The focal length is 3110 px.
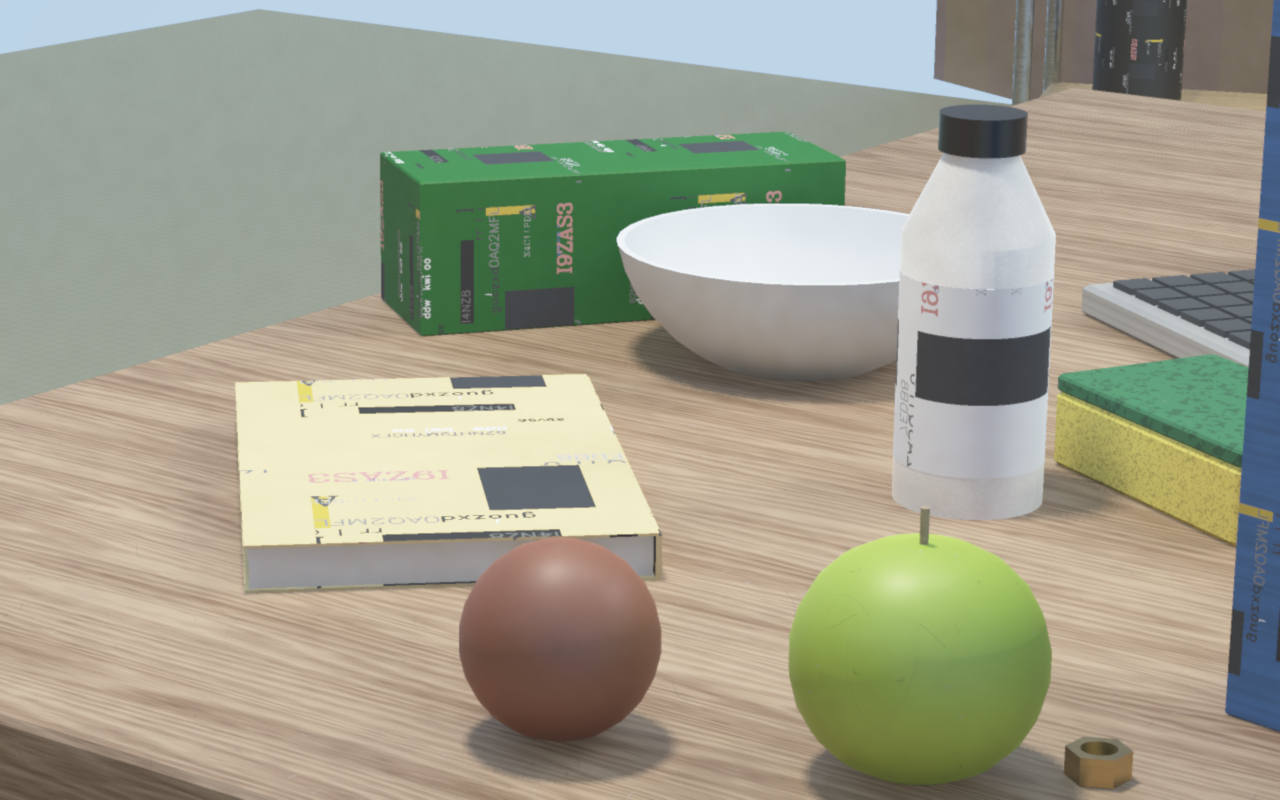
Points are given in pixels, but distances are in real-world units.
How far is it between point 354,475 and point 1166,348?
392 millimetres

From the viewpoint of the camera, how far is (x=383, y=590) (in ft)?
3.25

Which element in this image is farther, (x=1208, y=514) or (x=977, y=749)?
(x=1208, y=514)

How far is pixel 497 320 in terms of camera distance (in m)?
1.31

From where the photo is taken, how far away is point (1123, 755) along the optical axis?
84.4 centimetres

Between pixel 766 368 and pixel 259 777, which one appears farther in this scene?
pixel 766 368

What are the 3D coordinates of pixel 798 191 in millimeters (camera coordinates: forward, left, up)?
(1339, -68, 90)

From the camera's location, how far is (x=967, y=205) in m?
1.05

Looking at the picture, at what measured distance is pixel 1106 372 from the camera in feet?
3.71

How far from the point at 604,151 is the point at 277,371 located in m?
0.19

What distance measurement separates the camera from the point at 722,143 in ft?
4.51

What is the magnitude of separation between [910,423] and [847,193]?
533mm

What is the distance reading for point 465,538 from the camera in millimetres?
993

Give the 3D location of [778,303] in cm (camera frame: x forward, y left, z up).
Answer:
(119.4, -5.3, 3.7)

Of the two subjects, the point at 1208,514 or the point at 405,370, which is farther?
the point at 405,370

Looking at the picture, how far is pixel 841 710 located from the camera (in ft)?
2.69

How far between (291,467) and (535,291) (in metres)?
0.27
